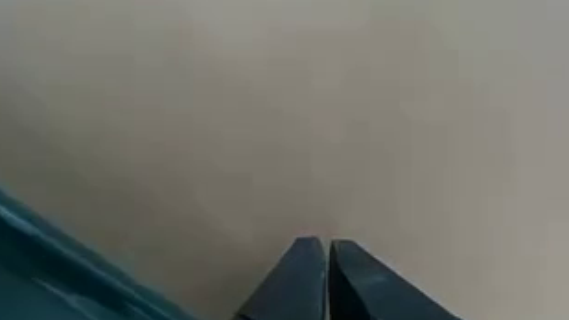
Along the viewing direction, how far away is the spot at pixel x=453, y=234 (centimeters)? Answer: Approximately 11.1 cm.
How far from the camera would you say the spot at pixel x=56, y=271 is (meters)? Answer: Approximately 0.121 m.
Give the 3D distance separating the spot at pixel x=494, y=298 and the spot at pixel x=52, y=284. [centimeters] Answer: Approximately 8.9 cm.
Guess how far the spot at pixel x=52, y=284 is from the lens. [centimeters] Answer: Approximately 12.2 cm.
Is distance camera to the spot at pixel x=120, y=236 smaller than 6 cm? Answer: No.
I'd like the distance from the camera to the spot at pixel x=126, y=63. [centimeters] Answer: Approximately 10.7 cm.
